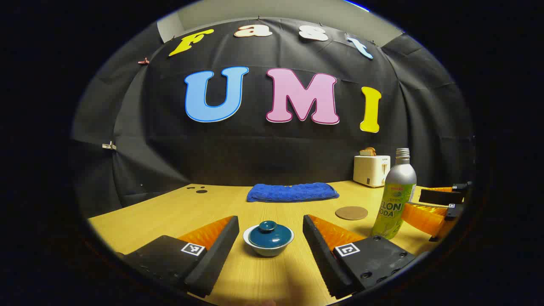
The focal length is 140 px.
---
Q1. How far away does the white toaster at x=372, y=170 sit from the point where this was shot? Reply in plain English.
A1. The range from the camera to the white toaster at x=372, y=170 is 496 millimeters.

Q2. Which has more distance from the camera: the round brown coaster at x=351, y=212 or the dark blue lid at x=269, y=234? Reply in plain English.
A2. Of the dark blue lid at x=269, y=234 and the round brown coaster at x=351, y=212, the more remote from the camera is the round brown coaster.

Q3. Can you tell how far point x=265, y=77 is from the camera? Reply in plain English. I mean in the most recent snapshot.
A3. The camera depth at point x=265, y=77 is 557 millimeters.

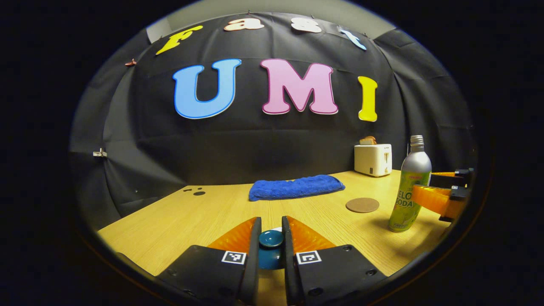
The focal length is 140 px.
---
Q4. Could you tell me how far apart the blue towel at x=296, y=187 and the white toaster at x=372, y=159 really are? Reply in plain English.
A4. The straight-line distance between the blue towel at x=296, y=187 and the white toaster at x=372, y=159 is 391 millimeters.

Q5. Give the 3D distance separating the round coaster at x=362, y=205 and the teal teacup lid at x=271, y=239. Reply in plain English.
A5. As the crow flies, the round coaster at x=362, y=205 to the teal teacup lid at x=271, y=239 is 300 millimeters.

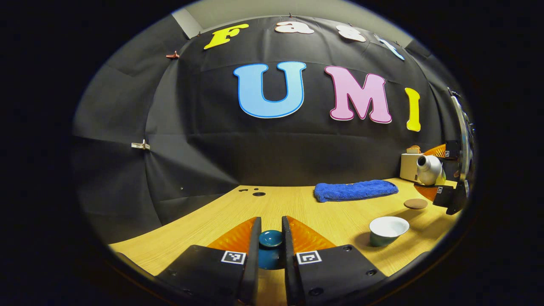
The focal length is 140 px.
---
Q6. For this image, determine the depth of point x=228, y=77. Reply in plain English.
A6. Seen from the camera, point x=228, y=77 lies at a depth of 523 millimeters.

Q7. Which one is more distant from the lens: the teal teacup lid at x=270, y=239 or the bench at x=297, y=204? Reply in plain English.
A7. Between the teal teacup lid at x=270, y=239 and the bench at x=297, y=204, the greater distance from the camera belongs to the bench.

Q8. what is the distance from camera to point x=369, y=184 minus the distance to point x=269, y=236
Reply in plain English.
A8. Measured from the camera, point x=369, y=184 sits behind point x=269, y=236 by 401 millimeters.

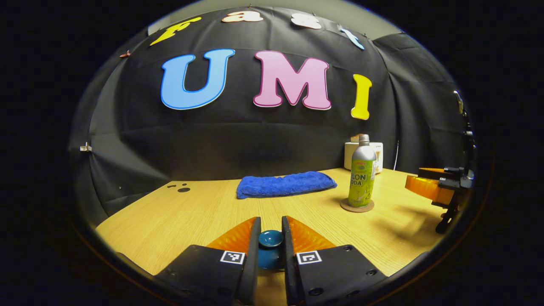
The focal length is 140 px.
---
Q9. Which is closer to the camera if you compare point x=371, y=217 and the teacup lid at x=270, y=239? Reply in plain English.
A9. Between the teacup lid at x=270, y=239 and point x=371, y=217, the nearer to the camera turns out to be the teacup lid at x=270, y=239.

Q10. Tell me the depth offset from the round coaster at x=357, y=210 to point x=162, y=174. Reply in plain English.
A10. Subtracting the depth of the round coaster at x=357, y=210 from that of point x=162, y=174 gives 267 millimeters.

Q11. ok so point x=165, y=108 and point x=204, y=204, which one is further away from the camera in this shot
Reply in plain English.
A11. Of point x=165, y=108 and point x=204, y=204, the one farther from the camera is point x=165, y=108.

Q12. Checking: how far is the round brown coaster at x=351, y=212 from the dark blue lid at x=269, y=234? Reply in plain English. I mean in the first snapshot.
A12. In the real scene, the round brown coaster at x=351, y=212 and the dark blue lid at x=269, y=234 are separated by 260 millimeters, point to point.

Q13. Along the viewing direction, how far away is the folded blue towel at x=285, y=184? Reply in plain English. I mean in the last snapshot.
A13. The estimated depth of the folded blue towel at x=285, y=184 from the camera is 480 millimeters.

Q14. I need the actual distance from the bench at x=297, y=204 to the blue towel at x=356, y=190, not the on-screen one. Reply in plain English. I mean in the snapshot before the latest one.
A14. From the bench at x=297, y=204 to the blue towel at x=356, y=190 it is 250 millimeters.

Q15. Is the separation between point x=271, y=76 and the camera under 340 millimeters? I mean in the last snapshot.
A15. Nope

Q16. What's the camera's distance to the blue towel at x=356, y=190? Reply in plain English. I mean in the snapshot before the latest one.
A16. The distance from the camera to the blue towel at x=356, y=190 is 453 millimeters.

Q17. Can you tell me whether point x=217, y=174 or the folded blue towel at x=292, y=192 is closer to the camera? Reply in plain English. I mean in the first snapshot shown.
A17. In the comparison between point x=217, y=174 and the folded blue towel at x=292, y=192, the closer to the camera is the folded blue towel at x=292, y=192.

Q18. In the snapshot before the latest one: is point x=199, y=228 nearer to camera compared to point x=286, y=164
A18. Yep

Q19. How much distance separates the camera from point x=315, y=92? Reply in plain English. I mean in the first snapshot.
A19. The camera depth at point x=315, y=92 is 576 millimeters.

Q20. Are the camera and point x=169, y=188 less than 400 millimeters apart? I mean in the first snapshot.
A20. Nope

